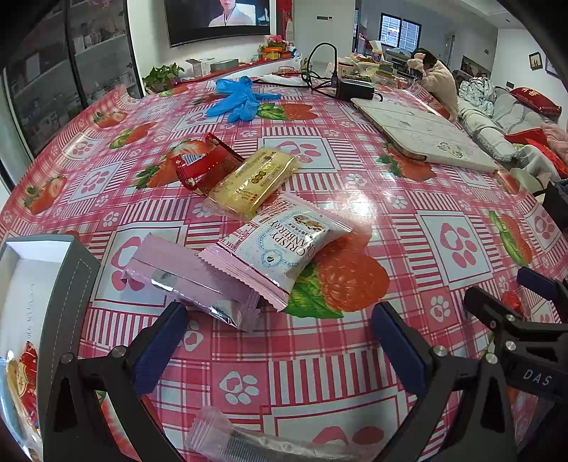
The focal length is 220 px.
How far away from the viewer does the surface at 401,122 sit? I need it in inches. A rough figure will do. -> I'd say 10 in.
Looking at this photo, what's the depth of the surface at 231,97? I need it in inches. A rough figure will do. -> Approximately 11 in.
Which is closest to the camera between the surface at 332,381 and the surface at 128,270? -> The surface at 332,381 sits closer.
